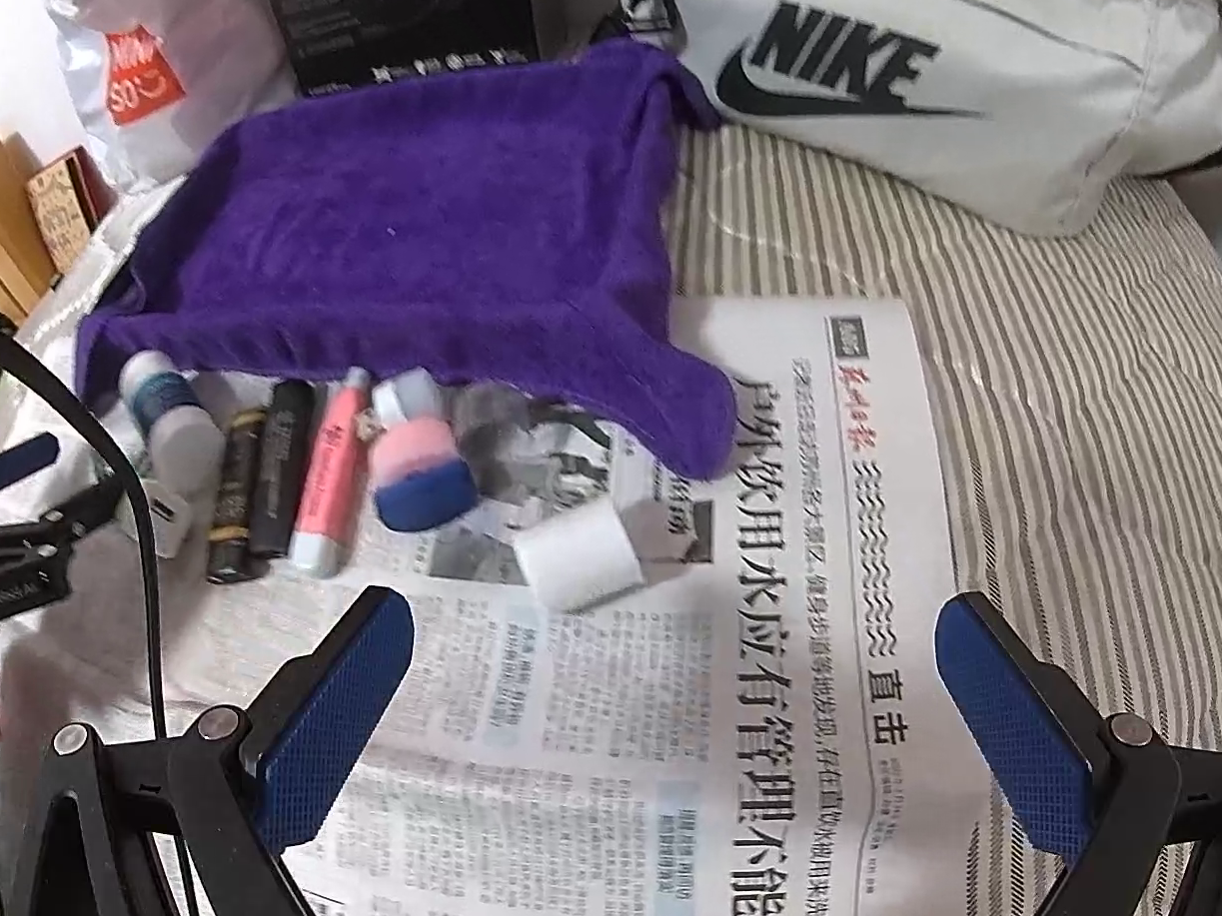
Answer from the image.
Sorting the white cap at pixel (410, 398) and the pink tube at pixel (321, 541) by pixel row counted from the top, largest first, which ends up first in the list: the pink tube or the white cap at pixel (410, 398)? The pink tube.
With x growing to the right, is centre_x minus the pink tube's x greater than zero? Yes.
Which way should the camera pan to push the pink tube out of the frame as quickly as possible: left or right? Right.
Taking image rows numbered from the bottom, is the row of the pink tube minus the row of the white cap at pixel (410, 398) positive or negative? Negative.
